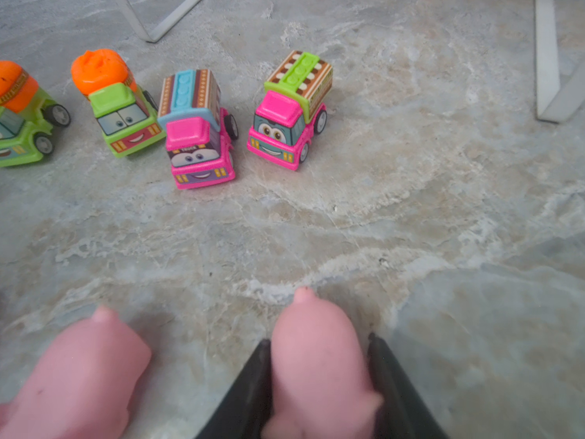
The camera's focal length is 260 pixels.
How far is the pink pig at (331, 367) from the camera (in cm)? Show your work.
Real size ≈ 3.0 cm
Endpoints: (271, 361), (367, 371)
Size in pixels = √((367 − 271)² + (371 − 361)²) = 97 px
Distance = focal length × real size / size in pixels = 260 × 3.0 / 97 = 8.0 cm
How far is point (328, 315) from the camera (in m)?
0.09
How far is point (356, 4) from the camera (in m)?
0.22
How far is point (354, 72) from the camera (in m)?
0.18
